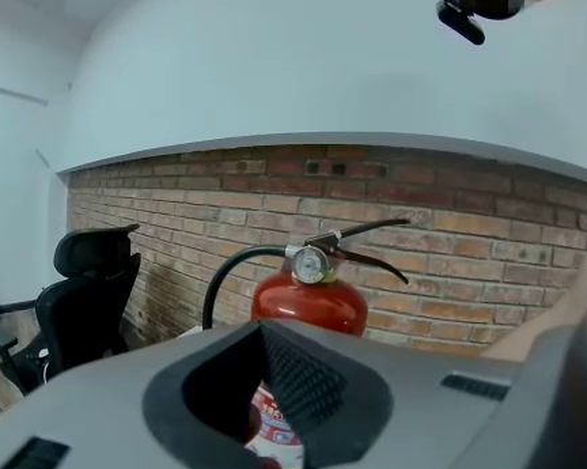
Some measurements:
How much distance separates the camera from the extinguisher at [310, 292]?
204 mm
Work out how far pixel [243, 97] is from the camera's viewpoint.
482 mm
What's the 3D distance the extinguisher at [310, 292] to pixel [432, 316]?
521 mm
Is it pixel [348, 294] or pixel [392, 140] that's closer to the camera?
pixel [348, 294]
